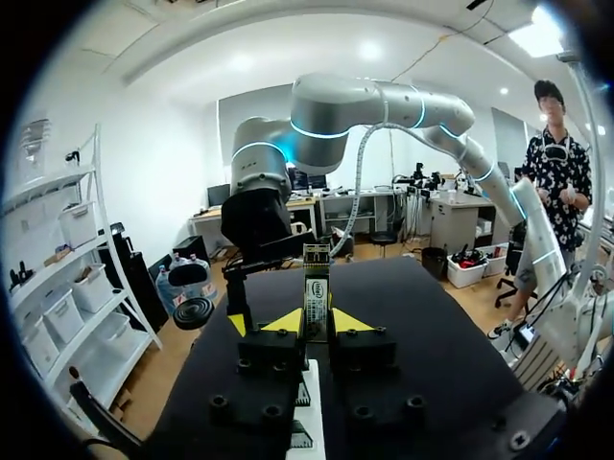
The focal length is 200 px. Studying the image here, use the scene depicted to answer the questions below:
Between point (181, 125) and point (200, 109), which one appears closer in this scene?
point (181, 125)

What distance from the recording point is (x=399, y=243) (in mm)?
2705

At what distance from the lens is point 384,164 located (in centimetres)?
287.7

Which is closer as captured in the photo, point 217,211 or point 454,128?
point 454,128

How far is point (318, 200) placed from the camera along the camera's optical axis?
2574 millimetres

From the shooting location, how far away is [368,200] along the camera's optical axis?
2828mm

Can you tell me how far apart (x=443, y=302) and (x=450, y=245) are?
62.15 inches

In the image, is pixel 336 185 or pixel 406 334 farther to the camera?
pixel 336 185

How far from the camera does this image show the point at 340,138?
28.9cm

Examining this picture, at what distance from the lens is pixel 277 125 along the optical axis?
0.308m

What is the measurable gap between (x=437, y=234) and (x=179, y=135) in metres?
3.545

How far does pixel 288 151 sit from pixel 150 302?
6.252ft

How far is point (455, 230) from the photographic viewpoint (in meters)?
1.629

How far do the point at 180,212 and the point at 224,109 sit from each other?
1.822 meters

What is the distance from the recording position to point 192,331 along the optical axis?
1376mm

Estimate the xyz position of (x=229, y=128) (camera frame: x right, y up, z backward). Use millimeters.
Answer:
(-1404, 1715, -2738)

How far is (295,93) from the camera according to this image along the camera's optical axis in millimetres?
231

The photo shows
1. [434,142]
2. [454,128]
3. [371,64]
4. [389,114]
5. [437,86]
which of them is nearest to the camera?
[389,114]

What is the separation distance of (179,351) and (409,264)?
1.696m

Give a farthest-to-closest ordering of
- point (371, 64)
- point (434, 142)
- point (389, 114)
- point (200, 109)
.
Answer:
point (200, 109), point (371, 64), point (434, 142), point (389, 114)

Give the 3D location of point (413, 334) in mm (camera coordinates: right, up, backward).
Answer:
(214, -223, -371)

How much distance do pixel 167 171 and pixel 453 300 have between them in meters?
2.967

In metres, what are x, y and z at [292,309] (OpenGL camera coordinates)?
(-0.066, -0.204, -0.525)
